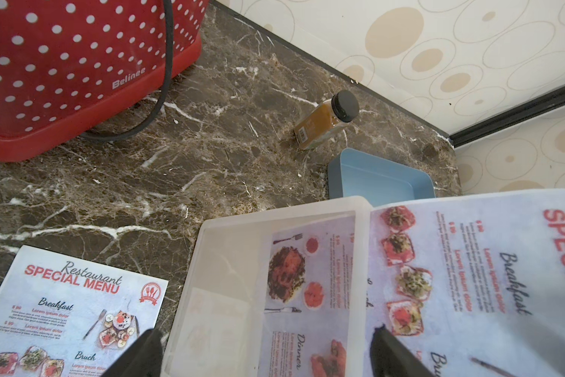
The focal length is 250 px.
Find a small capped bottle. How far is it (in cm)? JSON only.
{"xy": [324, 119], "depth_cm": 38.1}
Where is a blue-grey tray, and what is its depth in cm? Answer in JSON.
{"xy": [380, 175], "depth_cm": 52.7}
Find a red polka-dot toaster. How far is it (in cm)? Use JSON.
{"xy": [54, 50], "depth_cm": 18.2}
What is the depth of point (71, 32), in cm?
18.0
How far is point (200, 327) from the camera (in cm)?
25.0
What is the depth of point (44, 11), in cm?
15.7
